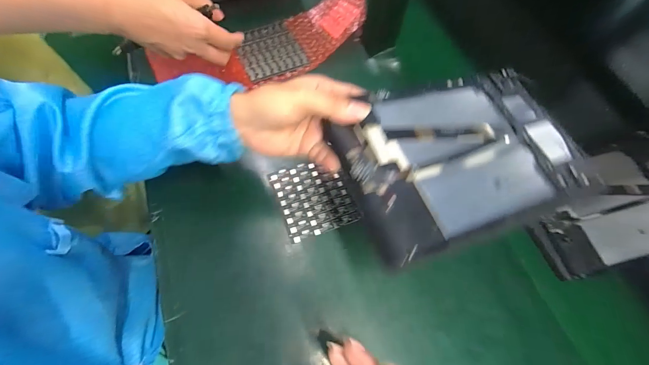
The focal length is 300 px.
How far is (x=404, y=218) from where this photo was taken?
218 mm

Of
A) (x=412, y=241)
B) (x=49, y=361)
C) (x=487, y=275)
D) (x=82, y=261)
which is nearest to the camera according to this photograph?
(x=412, y=241)

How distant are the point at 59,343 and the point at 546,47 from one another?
3.357 ft

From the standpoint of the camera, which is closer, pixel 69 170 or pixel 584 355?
pixel 69 170

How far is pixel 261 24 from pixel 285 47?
66mm

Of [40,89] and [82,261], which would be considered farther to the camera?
[82,261]

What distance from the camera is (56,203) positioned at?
0.935ft

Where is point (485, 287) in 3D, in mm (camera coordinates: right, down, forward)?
(178, 116, 331)

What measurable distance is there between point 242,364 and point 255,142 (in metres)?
0.212

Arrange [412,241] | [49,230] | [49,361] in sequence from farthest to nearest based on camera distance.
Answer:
[49,230]
[49,361]
[412,241]

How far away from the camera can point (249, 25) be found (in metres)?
0.489

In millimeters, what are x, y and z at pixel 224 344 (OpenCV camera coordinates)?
(-98, 158, 293)

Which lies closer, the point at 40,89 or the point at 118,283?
the point at 40,89

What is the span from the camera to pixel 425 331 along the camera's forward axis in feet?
1.012

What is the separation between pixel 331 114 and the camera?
247 mm

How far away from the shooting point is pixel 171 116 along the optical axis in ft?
0.813

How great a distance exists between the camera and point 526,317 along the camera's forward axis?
322mm

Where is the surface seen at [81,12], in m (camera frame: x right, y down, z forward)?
(-0.217, -0.152, 0.269)

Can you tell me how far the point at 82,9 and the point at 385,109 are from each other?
285mm

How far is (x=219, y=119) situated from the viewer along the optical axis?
0.865 feet

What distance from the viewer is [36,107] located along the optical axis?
0.251 metres

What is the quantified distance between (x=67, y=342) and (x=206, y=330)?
0.362ft

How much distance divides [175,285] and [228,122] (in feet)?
0.600
